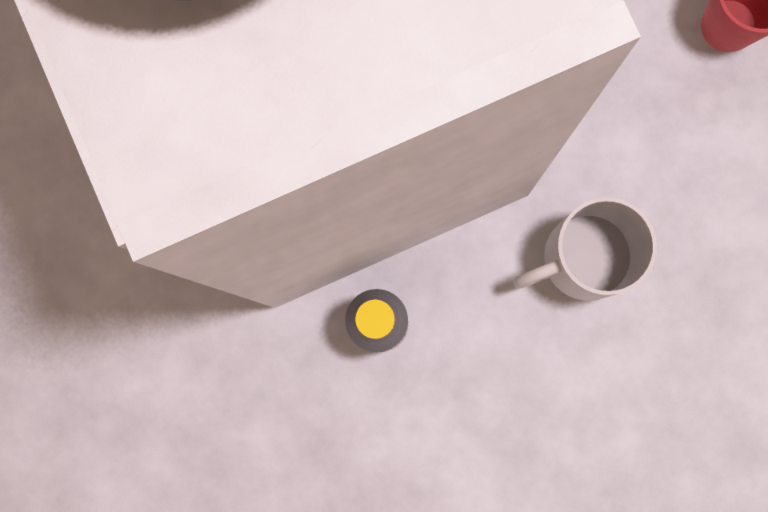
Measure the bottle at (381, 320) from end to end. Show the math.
Real size ≈ 5.0 cm
Opposite edges: (345, 320), (408, 320)
Apparent size = 408 − 345 = 63 px
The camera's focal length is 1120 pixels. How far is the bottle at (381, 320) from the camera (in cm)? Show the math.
Distance from the camera = focal length × real size ÷ apparent size = 1120 × 5.0 ÷ 63 = 88.9 cm
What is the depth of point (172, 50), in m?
0.497
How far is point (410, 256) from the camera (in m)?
0.984
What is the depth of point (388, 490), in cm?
96.7
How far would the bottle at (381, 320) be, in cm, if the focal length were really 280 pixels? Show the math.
Distance from the camera = focal length × real size ÷ apparent size = 280 × 5.0 ÷ 63 = 22.2 cm
